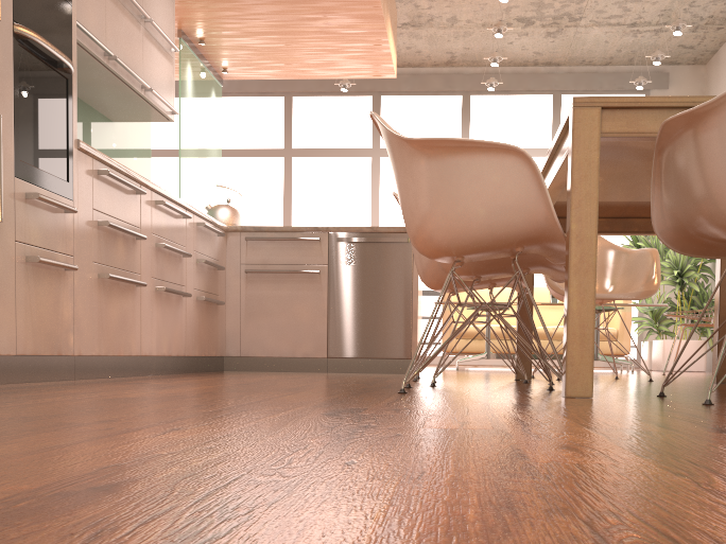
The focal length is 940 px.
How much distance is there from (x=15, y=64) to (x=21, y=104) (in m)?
0.12

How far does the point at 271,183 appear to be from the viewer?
1117 centimetres

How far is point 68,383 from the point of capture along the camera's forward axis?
10.3 ft

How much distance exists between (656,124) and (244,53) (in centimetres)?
606

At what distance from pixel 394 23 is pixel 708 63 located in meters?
4.17

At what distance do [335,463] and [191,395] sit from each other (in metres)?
1.55

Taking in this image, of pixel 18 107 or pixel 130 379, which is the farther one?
pixel 130 379

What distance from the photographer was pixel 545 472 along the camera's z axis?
2.79 ft

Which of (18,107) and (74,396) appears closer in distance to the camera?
(74,396)

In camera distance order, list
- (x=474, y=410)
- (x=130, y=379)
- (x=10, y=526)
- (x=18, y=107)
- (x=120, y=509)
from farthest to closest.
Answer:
(x=130, y=379) > (x=18, y=107) > (x=474, y=410) > (x=120, y=509) > (x=10, y=526)

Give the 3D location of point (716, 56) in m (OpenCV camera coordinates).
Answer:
(3.77, -2.26, 10.38)

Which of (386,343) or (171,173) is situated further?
(171,173)

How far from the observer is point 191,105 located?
7.93 m

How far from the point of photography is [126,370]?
411 cm

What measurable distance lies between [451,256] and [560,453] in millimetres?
1848

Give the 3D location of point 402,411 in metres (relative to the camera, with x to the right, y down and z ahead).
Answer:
(0.08, 0.27, 1.77)

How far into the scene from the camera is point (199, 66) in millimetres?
8178

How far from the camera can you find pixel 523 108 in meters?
11.0

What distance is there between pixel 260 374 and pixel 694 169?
116 inches

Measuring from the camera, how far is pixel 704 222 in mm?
2497

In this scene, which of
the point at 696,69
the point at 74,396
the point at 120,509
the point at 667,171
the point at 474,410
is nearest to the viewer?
the point at 120,509

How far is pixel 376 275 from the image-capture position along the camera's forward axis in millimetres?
5792

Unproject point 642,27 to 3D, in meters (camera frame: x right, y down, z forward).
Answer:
(2.77, -2.39, 9.69)
